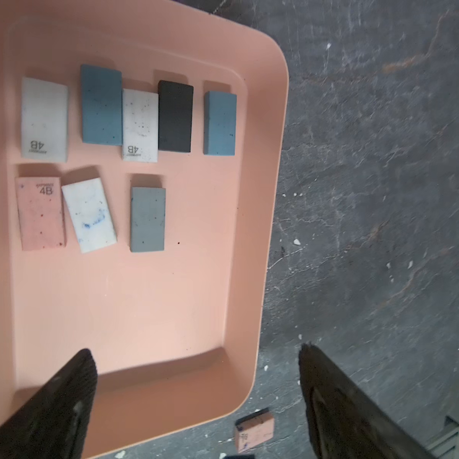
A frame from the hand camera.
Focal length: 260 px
Would pushing the blue eraser near (x=100, y=80) toward the gripper mean moving it rightward in the camera's view?
(a) no
(b) yes
(b)
To push the small white eraser near (x=85, y=198) toward the gripper, which side of it should your hand go on, right or left, as seen from the camera?
(a) right
(b) left
(b)
